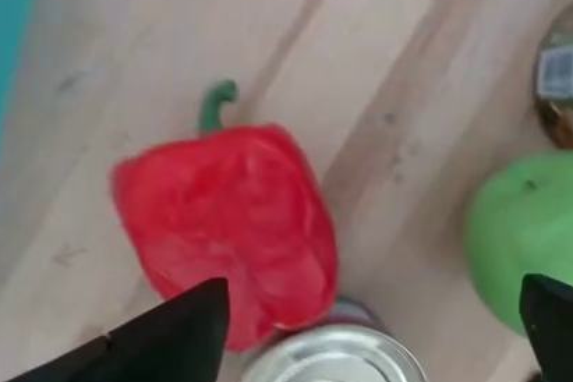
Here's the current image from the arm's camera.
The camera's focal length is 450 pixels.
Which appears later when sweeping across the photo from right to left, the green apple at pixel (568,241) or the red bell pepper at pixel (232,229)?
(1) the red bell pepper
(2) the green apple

(1)

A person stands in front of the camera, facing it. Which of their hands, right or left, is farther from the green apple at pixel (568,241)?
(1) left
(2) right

(2)

